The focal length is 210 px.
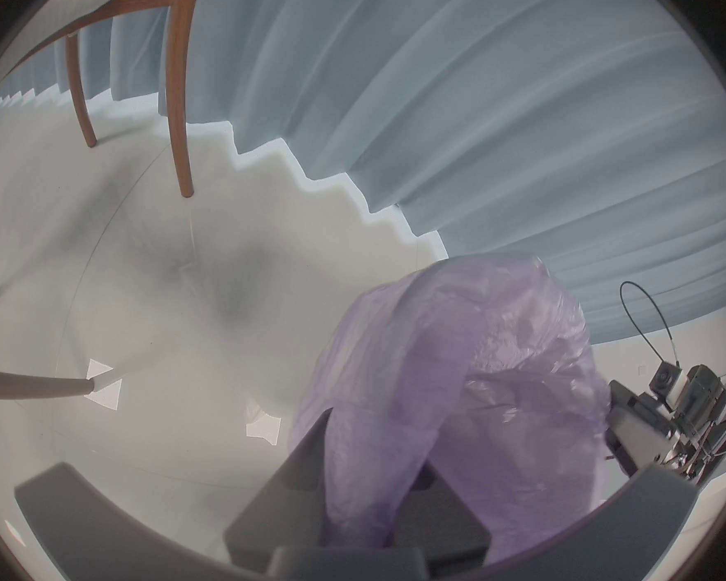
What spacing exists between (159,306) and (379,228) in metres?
0.580

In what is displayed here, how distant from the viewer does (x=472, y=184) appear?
0.477 meters

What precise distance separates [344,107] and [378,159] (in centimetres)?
16.5

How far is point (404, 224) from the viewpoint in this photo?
0.709 meters

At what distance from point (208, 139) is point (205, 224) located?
0.833 feet

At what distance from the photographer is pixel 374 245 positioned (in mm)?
608

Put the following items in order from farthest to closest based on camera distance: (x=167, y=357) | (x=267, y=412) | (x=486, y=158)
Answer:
(x=486, y=158)
(x=267, y=412)
(x=167, y=357)

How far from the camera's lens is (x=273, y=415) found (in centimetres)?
34.4

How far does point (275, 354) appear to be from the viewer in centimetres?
38.2

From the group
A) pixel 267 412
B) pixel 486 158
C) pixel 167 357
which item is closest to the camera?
pixel 167 357

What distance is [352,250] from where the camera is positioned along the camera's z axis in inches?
21.97

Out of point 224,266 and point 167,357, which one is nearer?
point 167,357

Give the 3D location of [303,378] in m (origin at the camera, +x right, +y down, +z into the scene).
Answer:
(-0.120, 0.181, 0.404)

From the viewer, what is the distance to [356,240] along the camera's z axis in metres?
0.574

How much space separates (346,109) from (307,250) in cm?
31.6

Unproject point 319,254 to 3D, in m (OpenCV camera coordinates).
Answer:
(-0.105, -0.086, 0.501)

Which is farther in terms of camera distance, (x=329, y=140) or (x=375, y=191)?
(x=375, y=191)

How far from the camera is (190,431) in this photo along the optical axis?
251 millimetres

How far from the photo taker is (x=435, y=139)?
1.250 ft

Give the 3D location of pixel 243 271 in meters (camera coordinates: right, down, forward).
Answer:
(-0.237, -0.039, 0.383)

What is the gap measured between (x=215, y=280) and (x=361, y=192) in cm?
43.2

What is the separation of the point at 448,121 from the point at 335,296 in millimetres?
452

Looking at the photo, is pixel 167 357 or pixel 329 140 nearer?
pixel 167 357
